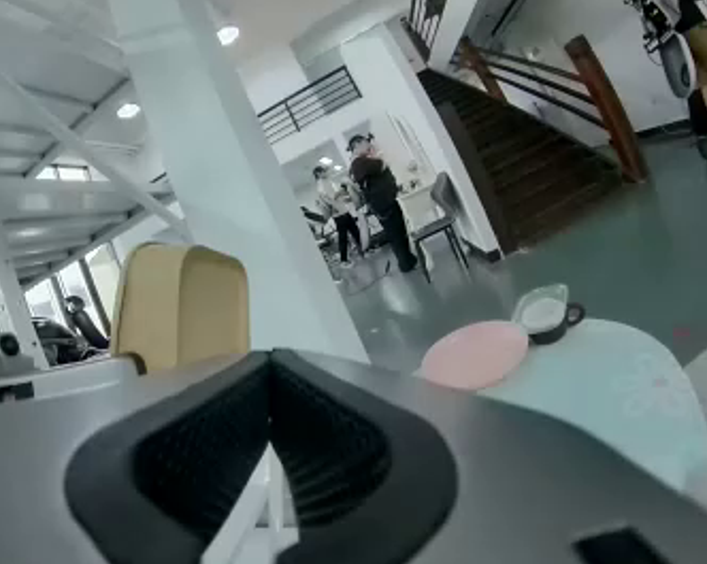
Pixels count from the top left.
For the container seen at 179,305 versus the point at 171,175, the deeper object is the point at 171,175.
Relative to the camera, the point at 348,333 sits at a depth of 90.1cm.
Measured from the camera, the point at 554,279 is 189.8cm away.
